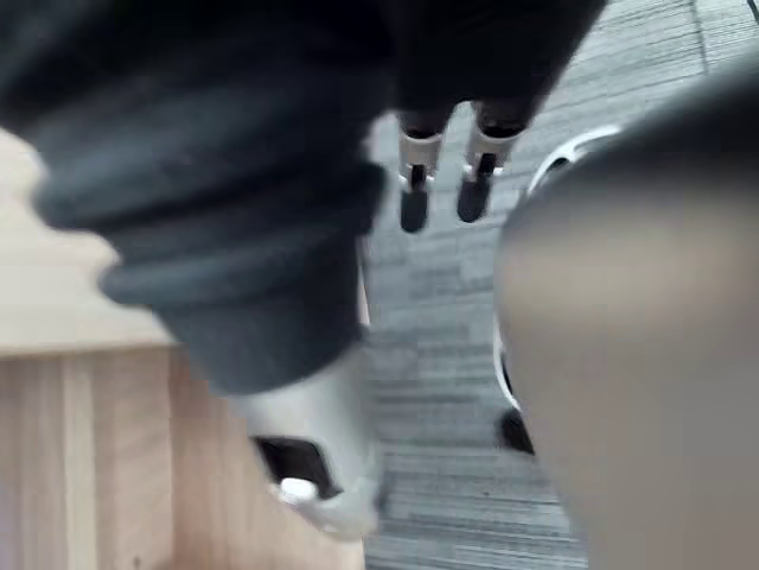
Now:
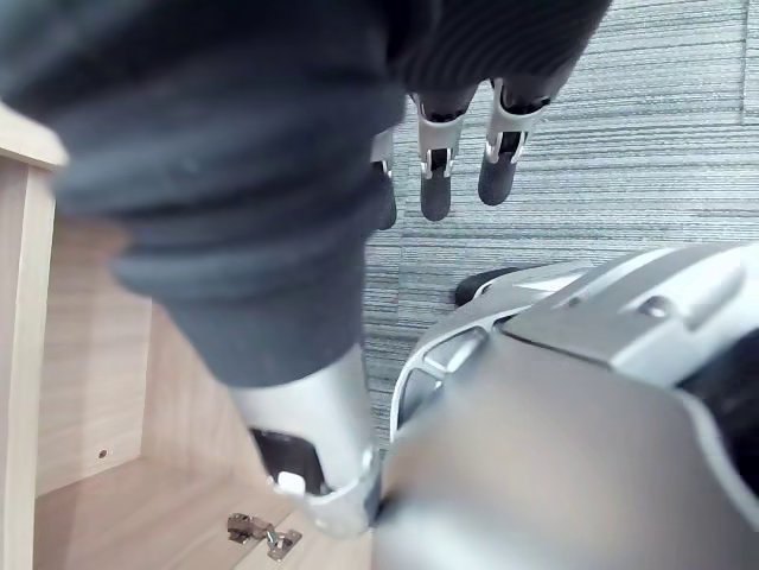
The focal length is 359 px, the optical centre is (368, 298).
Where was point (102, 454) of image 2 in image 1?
[136, 560]
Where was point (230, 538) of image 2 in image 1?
out of view
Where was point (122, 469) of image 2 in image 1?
out of view
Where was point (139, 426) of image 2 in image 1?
[170, 527]
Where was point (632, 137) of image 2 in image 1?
hidden
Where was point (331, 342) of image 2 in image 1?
on the gripper
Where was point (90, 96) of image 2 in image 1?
on the gripper
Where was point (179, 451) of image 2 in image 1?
[215, 548]
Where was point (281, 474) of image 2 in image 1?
on the gripper
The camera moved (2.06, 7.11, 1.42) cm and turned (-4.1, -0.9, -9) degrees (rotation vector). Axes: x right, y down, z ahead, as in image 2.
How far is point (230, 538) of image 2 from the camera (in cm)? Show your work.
Same point in image 1: out of view, so can't triangulate
Estimated depth ≈ 48.3 cm
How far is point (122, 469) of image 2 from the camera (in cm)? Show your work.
Same point in image 1: out of view, so can't triangulate
Estimated depth ≈ 62.6 cm
